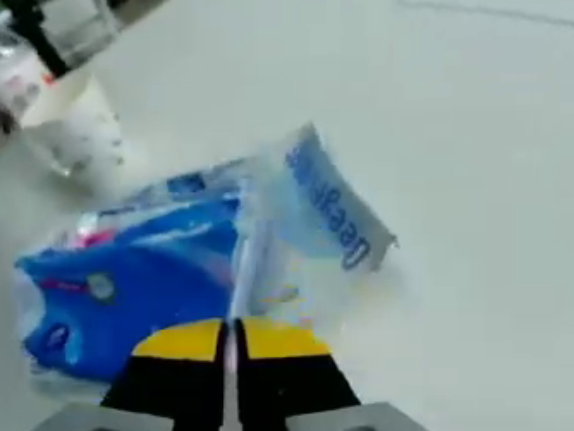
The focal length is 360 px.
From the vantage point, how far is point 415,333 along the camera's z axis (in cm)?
14.3

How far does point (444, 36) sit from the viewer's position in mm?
257

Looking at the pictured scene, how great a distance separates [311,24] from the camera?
0.33 meters

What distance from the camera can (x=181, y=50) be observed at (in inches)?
15.12

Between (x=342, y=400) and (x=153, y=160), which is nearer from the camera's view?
(x=342, y=400)

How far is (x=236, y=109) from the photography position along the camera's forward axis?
0.27 metres

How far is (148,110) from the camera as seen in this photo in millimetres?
315

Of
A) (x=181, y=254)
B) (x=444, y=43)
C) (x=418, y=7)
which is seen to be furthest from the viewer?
(x=418, y=7)

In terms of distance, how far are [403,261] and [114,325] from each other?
13.5 centimetres

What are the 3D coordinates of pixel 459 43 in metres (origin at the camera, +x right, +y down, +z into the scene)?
(0.145, -0.128, 0.247)

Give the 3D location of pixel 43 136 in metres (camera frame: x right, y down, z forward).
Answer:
(-0.158, -0.048, 0.196)

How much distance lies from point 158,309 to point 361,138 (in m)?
0.15

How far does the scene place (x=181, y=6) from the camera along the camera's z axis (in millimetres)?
513

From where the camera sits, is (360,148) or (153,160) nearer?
(360,148)

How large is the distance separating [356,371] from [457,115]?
15.9cm

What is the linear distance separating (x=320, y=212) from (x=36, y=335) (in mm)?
162

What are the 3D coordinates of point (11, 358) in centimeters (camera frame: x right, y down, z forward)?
(-17.4, 10.6, 17.9)

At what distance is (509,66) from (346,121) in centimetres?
13.6

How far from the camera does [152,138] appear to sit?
0.28 meters

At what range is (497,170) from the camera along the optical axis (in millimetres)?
175

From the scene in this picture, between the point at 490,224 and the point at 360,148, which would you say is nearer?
the point at 490,224

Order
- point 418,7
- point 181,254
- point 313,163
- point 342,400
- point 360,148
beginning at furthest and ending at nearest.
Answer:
point 418,7 → point 360,148 → point 313,163 → point 181,254 → point 342,400

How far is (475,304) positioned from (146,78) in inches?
14.89
